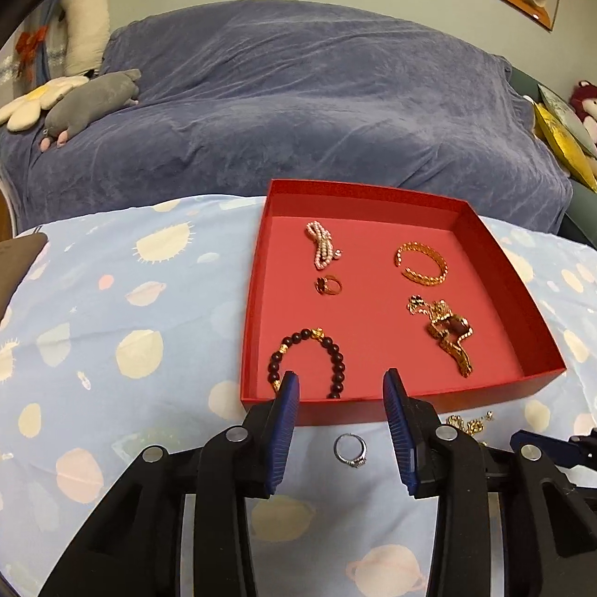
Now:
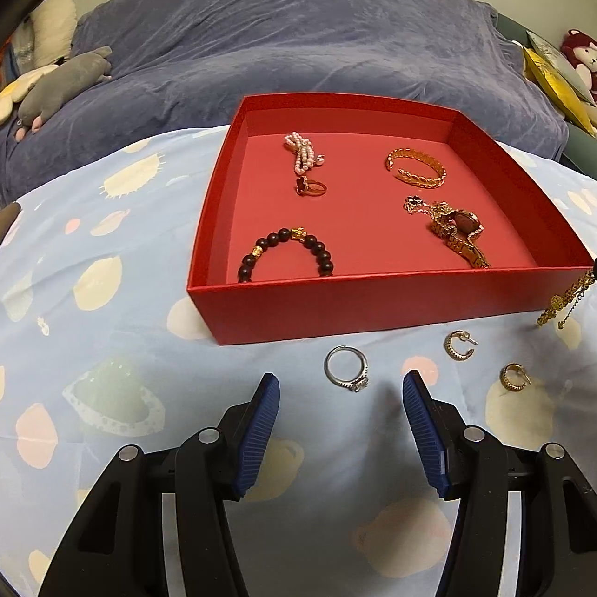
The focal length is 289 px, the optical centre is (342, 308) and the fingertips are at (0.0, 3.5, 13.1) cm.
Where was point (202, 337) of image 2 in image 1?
[238, 419]
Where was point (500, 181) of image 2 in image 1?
[494, 280]
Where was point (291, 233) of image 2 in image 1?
[311, 334]
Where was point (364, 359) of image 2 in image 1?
[364, 444]
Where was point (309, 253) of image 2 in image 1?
[326, 352]
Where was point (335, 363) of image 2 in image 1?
[342, 445]
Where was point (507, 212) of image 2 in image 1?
[498, 309]
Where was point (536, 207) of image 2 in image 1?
[523, 310]
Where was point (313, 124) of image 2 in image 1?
[332, 210]
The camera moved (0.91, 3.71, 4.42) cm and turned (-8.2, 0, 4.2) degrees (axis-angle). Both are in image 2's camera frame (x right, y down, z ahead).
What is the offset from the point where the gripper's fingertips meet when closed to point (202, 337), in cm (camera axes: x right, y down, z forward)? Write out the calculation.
Same point in image 1: (238, 419)
Lens distortion: significant, but it mostly cancels in the depth
Without the rotation = (238, 419) rotated by (8.2, 0, -4.2) degrees = (249, 381)
Shift in x = 249 - 202 = 47 px
Pixels from centre = 249 - 342 = -93 px
Depth = (focal length * move right - pixels from centre * move ahead) / shift = (289 * 0.91 - (-93) * 4.42) / 47 = (262.99 - (-411.06)) / 47 = 674.05 / 47 = 14.3 cm
Right of the camera: about -7.6 cm
Down from the camera: about 1.6 cm
Offset = (right, down, depth) - fingertips = (-7.6, 1.6, 14.3) - (0.0, 3.5, 13.1) = (-7.6, -1.9, 1.2) cm
Would the fingertips close on that exact spot? no
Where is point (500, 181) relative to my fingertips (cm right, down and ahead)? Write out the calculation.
Same point in image 1: (494, 280)
Lens distortion: too large to triangulate
Depth: about 22.5 cm
Right of the camera: about 14.9 cm
Down from the camera: about -12.1 cm
Offset = (right, down, depth) - fingertips = (14.9, -12.1, 22.5) - (0.0, 3.5, 13.1) = (14.9, -15.6, 9.4) cm
Would the fingertips close on that exact spot? no
